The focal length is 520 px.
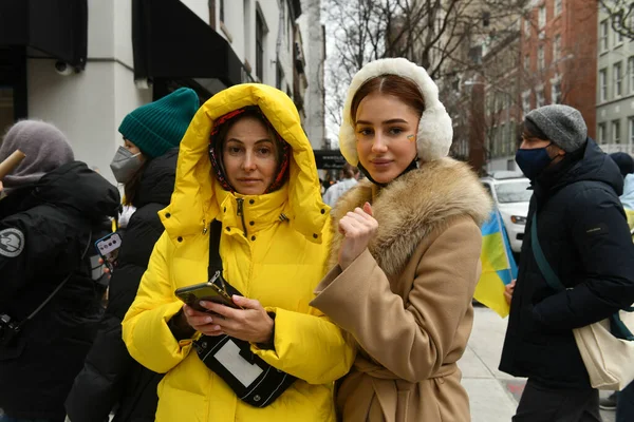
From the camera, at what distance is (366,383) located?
1747 millimetres

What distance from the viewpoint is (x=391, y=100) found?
1.80 m

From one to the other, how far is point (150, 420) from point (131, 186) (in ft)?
3.85

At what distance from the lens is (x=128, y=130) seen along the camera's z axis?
2.72 m

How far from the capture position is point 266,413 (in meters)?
1.70

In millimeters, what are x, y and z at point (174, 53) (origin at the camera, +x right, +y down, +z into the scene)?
(-1829, -2033, 6691)

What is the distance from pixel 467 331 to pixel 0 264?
2018 mm

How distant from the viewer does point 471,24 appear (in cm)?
1744

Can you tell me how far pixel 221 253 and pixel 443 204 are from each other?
791mm

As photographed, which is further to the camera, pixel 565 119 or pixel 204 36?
pixel 204 36

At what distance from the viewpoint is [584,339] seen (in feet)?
8.48

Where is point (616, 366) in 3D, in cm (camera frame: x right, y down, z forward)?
(144, 75, 250)

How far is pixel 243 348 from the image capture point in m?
1.74

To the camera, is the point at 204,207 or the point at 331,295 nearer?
the point at 331,295

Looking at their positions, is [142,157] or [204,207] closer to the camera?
[204,207]

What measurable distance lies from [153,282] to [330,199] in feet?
34.1

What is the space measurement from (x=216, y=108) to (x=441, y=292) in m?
1.00

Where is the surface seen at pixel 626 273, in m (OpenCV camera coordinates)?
(1.46, 0.30, 2.46)

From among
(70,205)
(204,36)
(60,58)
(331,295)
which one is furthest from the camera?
(204,36)

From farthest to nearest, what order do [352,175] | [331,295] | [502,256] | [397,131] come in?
[352,175] > [502,256] > [397,131] > [331,295]

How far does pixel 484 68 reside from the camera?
20.6m

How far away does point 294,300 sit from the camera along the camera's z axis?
1783 mm

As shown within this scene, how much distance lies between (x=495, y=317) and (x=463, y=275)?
20.7ft
